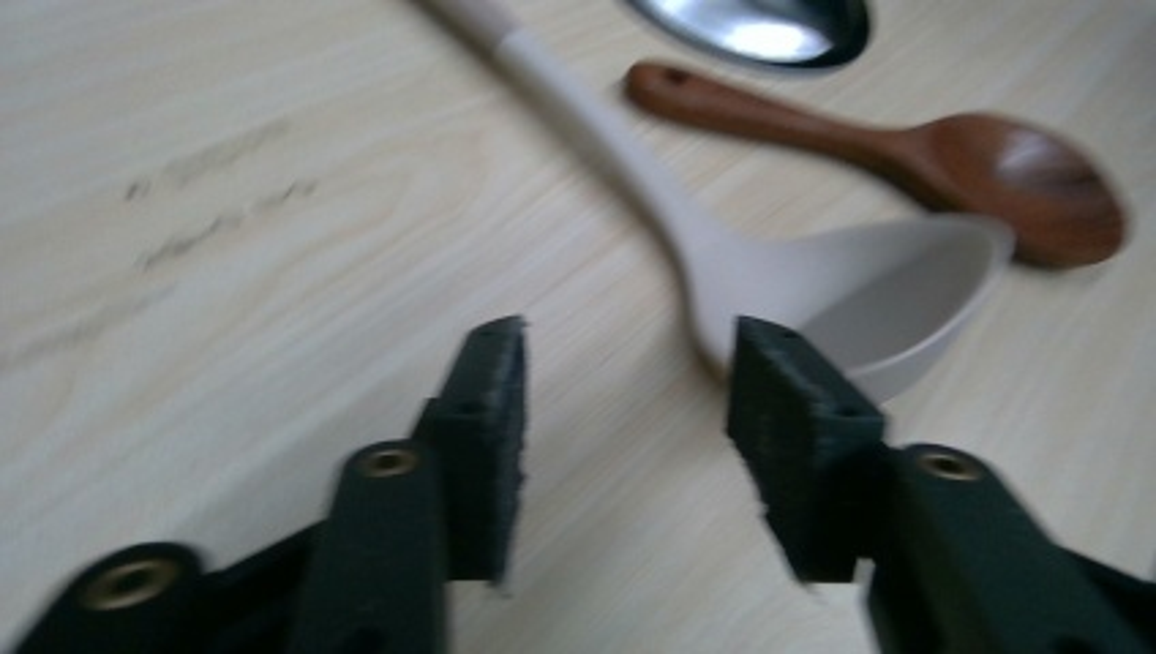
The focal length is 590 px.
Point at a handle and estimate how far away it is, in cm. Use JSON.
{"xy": [672, 91], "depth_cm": 22.1}
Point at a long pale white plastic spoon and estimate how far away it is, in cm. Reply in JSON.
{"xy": [876, 287], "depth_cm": 18.8}
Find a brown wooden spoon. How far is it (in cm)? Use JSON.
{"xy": [974, 162], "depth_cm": 24.5}
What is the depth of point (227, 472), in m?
0.14
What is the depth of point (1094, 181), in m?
0.25
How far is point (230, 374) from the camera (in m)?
0.15
